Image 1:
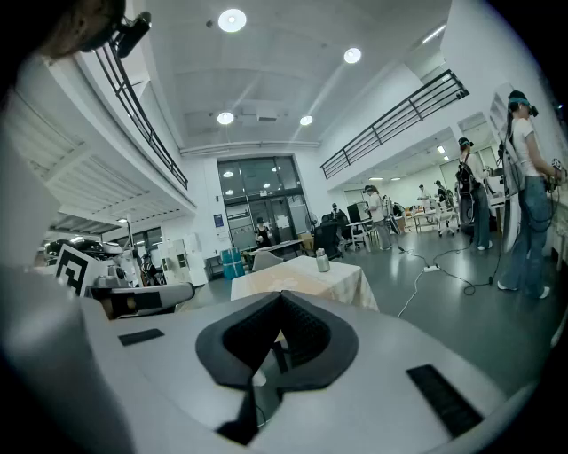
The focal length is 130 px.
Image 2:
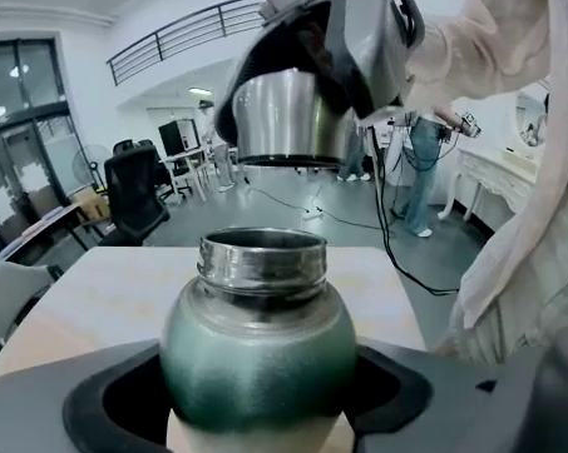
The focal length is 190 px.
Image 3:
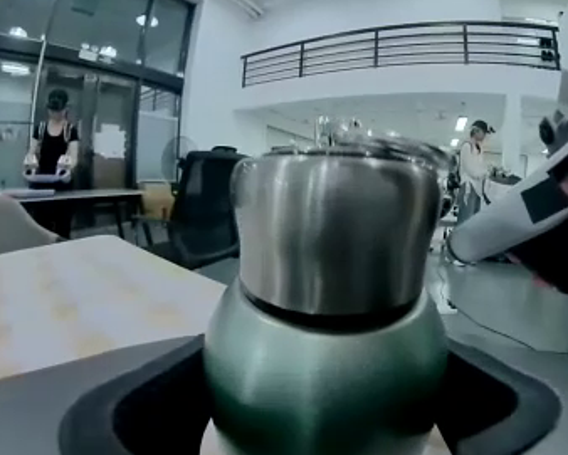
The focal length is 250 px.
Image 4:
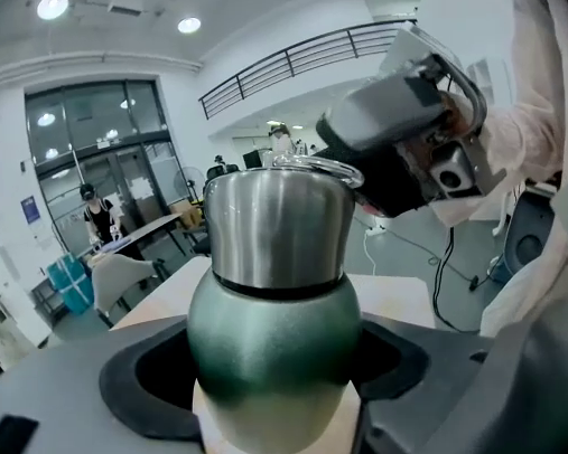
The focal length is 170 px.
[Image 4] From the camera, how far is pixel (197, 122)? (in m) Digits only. 4.39
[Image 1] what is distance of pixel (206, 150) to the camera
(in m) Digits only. 4.39
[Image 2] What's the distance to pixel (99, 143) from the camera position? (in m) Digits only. 2.92
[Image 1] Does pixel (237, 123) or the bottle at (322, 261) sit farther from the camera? pixel (237, 123)
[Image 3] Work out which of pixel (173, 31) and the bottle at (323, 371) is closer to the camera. bottle at (323, 371)
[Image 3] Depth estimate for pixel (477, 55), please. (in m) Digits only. 2.76
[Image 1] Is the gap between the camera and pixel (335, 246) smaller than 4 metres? yes
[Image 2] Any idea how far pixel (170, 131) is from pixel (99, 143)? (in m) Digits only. 2.64
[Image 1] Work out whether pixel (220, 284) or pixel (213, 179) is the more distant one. pixel (213, 179)
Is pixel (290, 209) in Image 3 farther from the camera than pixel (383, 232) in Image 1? no
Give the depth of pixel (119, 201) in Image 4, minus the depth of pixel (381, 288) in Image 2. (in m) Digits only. 2.61
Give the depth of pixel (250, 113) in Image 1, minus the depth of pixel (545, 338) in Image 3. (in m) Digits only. 2.83
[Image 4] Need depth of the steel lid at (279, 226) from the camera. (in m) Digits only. 0.07
